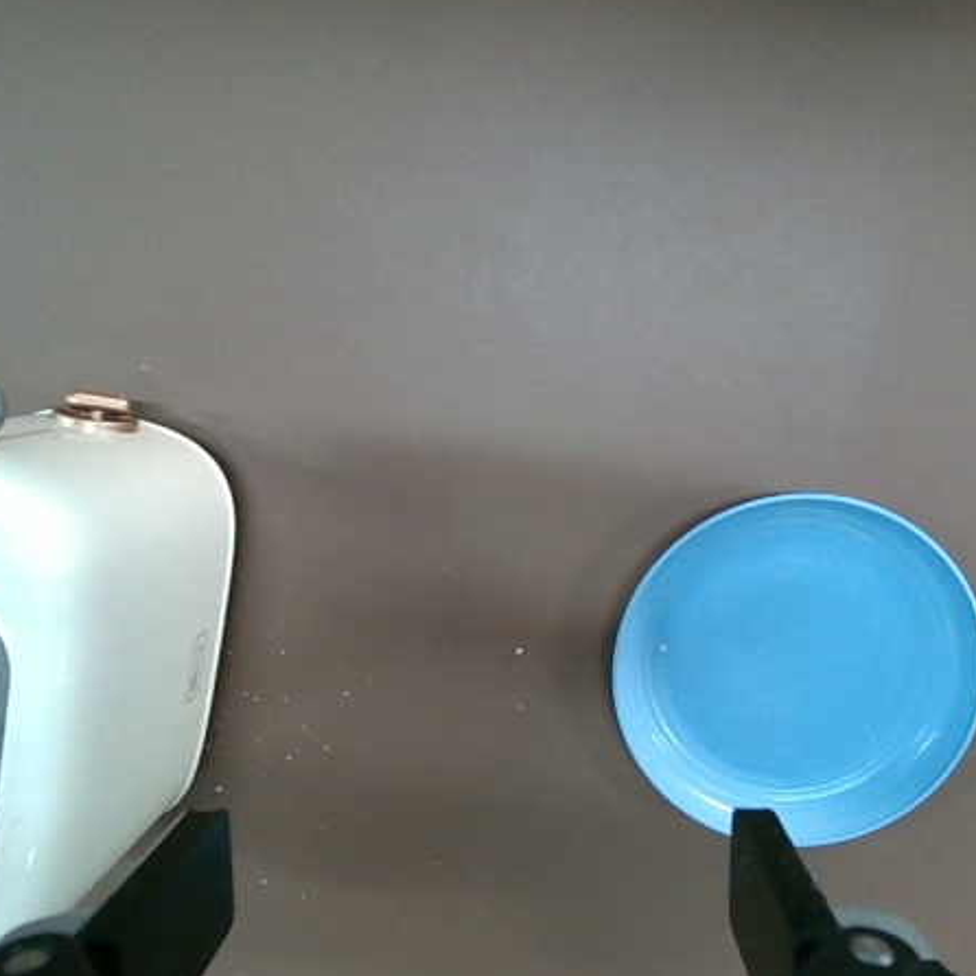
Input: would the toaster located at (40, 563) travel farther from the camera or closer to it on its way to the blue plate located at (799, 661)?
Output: farther
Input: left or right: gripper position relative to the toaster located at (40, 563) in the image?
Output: right
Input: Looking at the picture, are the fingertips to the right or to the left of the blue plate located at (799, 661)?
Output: left
